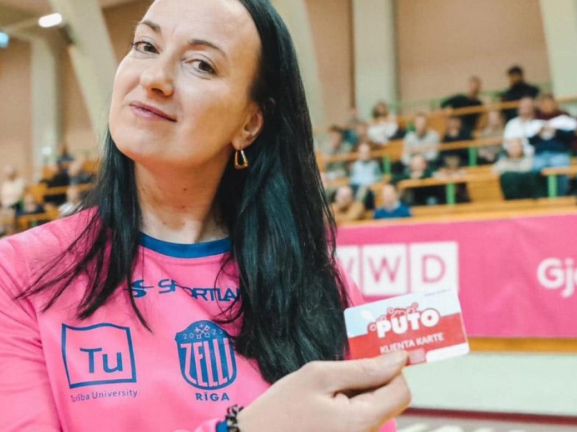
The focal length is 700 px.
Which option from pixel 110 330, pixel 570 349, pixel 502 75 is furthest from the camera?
pixel 502 75

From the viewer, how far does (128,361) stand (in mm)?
946

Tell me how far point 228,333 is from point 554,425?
3.95 meters

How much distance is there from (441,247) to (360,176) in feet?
9.64

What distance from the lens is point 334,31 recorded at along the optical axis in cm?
1120

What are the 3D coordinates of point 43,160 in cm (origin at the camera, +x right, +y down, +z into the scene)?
(-486, -110, 1367)

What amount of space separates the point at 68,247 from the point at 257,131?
38 centimetres

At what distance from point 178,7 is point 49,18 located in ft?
38.4

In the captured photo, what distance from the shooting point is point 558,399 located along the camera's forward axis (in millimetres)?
4590

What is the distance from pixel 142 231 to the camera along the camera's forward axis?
111 centimetres

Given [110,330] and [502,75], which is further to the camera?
[502,75]

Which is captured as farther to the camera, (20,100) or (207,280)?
(20,100)

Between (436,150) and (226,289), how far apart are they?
6853 millimetres

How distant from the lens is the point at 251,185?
1258mm

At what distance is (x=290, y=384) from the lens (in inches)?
29.1

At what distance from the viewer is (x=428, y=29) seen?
34.4 ft

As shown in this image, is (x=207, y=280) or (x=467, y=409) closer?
(x=207, y=280)

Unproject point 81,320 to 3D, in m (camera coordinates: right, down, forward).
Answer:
(-0.29, 0.14, 0.96)

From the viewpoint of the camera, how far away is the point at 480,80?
397 inches

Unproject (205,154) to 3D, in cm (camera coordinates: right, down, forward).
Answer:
(-13, -10, 108)

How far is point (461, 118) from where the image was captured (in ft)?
28.9

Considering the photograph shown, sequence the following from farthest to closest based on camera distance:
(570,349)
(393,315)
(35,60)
1. (35,60)
2. (570,349)
3. (393,315)

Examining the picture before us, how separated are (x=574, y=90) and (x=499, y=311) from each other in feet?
15.4
